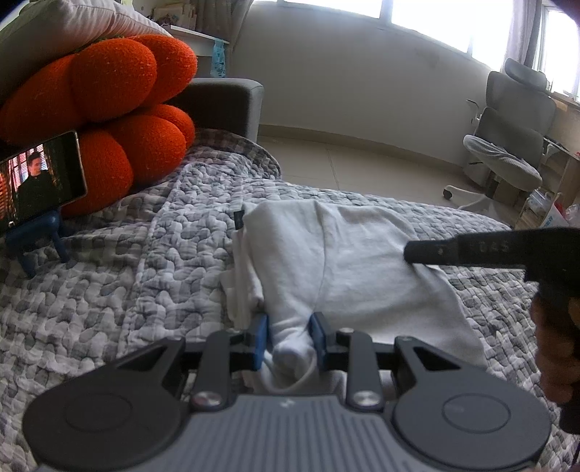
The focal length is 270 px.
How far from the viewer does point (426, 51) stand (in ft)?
4.61

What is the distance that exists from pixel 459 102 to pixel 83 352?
98.94 inches

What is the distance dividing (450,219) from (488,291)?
15.5cm

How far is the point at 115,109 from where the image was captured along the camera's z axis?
26.4 centimetres

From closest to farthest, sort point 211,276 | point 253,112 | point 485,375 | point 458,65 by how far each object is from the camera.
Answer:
point 485,375 → point 211,276 → point 253,112 → point 458,65

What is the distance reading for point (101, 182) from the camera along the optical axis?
263mm

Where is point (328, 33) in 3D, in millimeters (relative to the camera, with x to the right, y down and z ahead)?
(302, -1563, 1416)

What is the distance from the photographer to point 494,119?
3.640 feet

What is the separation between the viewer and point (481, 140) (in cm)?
104.4

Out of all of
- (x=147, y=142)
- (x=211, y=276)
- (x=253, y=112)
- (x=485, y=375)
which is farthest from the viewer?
(x=253, y=112)

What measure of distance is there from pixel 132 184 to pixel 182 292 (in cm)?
20.9

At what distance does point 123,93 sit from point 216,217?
8.18 inches

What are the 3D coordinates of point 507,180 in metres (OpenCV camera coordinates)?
(1.133, -0.383, 1.004)

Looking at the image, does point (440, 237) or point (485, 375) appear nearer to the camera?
point (485, 375)

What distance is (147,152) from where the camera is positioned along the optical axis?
1.029ft

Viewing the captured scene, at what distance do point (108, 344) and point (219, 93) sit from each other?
0.49 meters

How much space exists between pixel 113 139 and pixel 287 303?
1.082 feet

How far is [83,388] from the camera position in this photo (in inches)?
2.07

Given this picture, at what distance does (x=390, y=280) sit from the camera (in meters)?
0.18

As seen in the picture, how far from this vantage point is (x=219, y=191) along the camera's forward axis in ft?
1.17

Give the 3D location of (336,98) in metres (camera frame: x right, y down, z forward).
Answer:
(0.374, -1.157, 1.729)

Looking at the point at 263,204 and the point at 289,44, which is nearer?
the point at 263,204
